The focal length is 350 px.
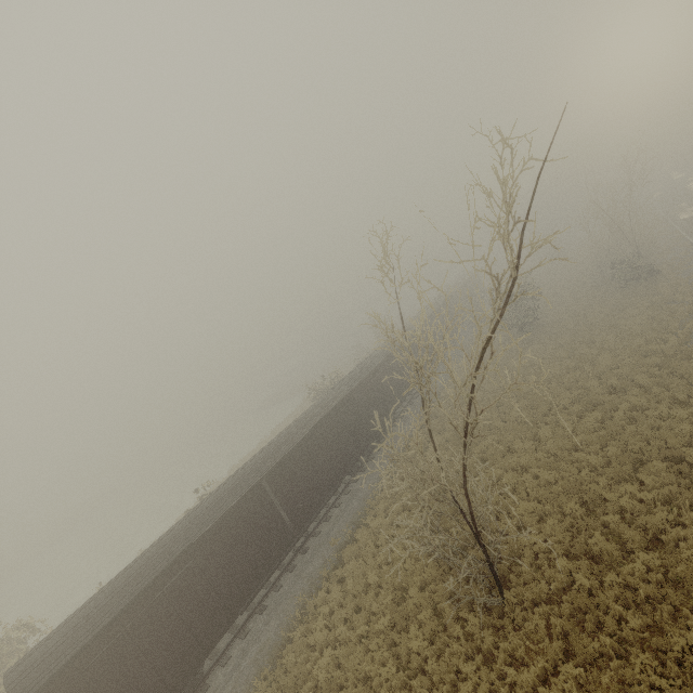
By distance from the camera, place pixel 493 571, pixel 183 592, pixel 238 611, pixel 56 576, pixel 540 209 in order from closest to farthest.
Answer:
1. pixel 493 571
2. pixel 183 592
3. pixel 238 611
4. pixel 56 576
5. pixel 540 209

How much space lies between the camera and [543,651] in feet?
30.7

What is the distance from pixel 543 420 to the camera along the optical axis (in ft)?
60.4

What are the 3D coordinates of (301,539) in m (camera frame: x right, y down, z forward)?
(-2.43, 10.44, 18.72)

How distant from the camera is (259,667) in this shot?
12.9 meters

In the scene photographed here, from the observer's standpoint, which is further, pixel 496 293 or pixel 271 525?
pixel 271 525

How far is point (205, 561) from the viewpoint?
13.7m

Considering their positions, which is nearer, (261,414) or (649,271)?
(649,271)

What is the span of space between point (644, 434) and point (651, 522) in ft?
15.1

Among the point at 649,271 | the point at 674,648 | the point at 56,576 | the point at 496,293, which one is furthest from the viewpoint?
the point at 56,576

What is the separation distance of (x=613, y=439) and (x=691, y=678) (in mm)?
8965

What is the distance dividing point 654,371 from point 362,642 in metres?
18.3

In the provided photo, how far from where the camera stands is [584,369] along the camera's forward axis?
2112 cm

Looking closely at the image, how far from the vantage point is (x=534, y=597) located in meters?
10.4

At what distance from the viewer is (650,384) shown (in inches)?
648

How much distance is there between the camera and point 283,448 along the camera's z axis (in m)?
18.2

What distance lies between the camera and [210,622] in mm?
13164

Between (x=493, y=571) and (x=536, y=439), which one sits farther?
(x=536, y=439)

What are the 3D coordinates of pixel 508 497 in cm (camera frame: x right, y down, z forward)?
(701, 654, 1500)
